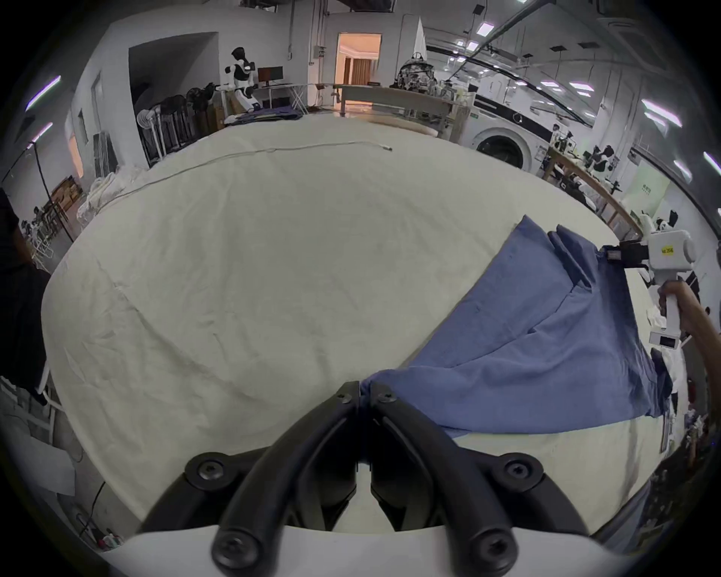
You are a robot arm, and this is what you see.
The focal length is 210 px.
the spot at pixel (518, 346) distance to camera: 0.169 meters
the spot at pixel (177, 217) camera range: 0.227 meters
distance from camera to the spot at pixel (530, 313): 0.194 meters
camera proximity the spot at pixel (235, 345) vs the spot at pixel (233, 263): the spot at pixel (235, 345)
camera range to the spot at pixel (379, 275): 0.207 meters
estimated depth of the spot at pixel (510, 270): 0.233 meters
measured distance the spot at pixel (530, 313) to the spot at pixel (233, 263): 0.329 meters
